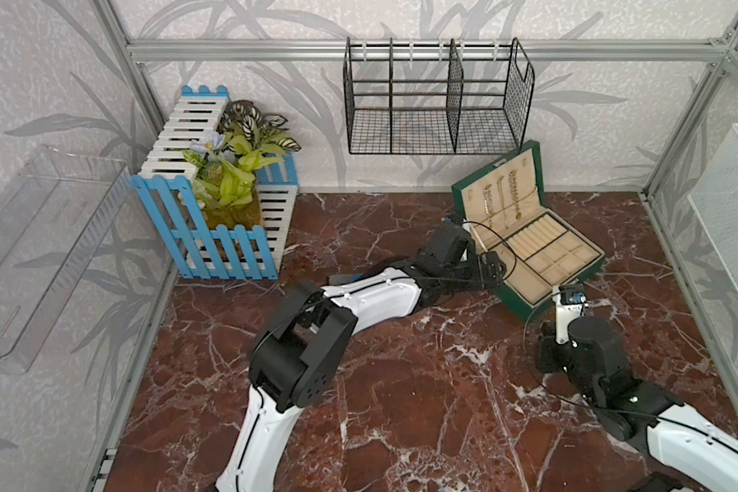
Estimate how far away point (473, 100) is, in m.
1.087
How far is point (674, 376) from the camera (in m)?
0.923
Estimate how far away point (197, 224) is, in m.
0.932
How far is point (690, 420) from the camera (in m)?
0.564
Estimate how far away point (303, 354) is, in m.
0.567
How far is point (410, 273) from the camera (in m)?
0.746
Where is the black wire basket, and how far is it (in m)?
(402, 98), 1.078 m
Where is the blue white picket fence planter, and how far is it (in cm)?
(165, 188), 86.7 cm
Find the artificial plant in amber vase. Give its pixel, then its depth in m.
(228, 166), 0.899 m
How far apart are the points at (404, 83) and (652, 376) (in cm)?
77.5
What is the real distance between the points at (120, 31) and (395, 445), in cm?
91.7
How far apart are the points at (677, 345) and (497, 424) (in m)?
0.409
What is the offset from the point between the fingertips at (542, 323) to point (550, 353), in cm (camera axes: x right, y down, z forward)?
-1.5, 2.9, -9.9
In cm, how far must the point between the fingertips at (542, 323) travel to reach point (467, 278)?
15.2
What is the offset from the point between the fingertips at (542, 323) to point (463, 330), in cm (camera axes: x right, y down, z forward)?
-12.4, 3.8, 12.4
